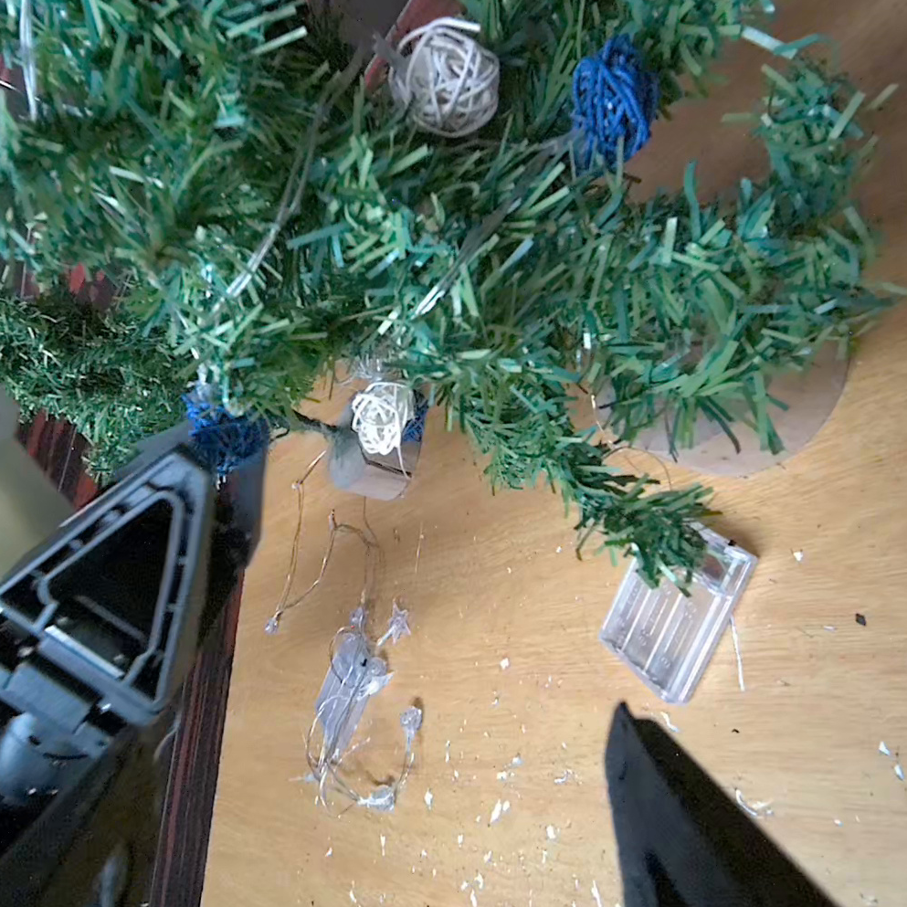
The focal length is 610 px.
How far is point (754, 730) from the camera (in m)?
0.273
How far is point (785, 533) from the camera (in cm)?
28.2
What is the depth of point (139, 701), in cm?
21.0
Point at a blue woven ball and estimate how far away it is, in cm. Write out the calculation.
Pixel: (616, 89)
Edges: (573, 101), (658, 101)
Size in the image = 658 - 573 = 85 px
Physical size ≈ 2.2 cm
Distance = focal length · physical size / size in the image = 610 · 2.2 / 85 = 15.8 cm
